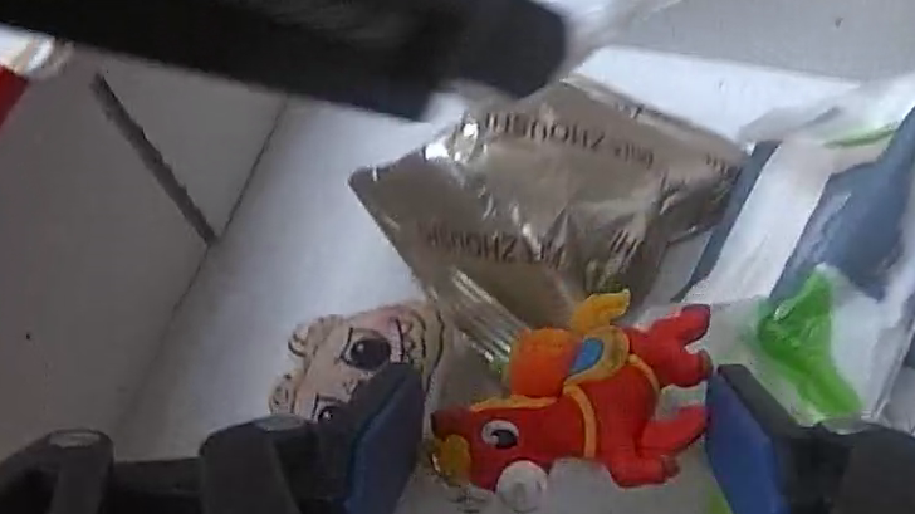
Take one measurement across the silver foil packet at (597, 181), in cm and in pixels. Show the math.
Real size ≈ 8.8 cm
Edges: (418, 278), (698, 128)
Apparent size = √((698 - 418)² + (278 - 128)²) = 318 px
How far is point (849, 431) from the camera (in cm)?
9.6
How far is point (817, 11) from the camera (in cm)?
27.5
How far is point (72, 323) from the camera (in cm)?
22.4
